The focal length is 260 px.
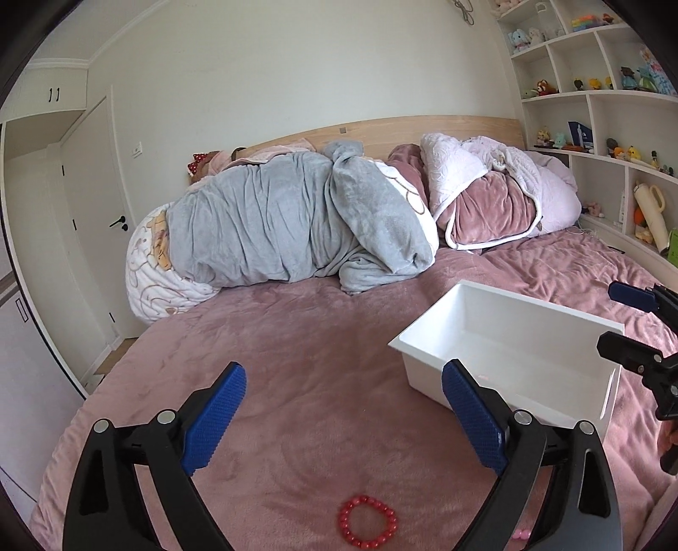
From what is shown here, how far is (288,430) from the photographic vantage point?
354 mm

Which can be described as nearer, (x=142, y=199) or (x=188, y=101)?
(x=188, y=101)

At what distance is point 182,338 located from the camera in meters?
0.630

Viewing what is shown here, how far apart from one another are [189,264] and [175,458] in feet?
2.665

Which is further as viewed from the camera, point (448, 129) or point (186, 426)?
point (448, 129)

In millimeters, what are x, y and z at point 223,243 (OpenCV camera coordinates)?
(-362, -152, 732)

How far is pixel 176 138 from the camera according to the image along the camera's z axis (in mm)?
1105

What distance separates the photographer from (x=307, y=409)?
382mm

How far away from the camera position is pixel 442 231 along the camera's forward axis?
771mm

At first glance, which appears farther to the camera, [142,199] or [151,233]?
[142,199]

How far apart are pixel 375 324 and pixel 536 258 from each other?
0.600 meters

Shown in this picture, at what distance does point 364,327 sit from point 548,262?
64.2 cm

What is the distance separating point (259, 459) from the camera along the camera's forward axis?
0.312 m

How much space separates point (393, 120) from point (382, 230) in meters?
0.844

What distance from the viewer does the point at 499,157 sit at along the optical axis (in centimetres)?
84.1

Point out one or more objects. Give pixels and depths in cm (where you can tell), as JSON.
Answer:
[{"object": "pink blanket", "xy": [297, 360], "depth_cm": 50.4}, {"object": "red bead bracelet", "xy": [367, 522]}]

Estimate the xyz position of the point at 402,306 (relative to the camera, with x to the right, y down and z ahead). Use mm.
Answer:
(133, 30, 557)

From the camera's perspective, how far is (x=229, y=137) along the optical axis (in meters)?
1.128
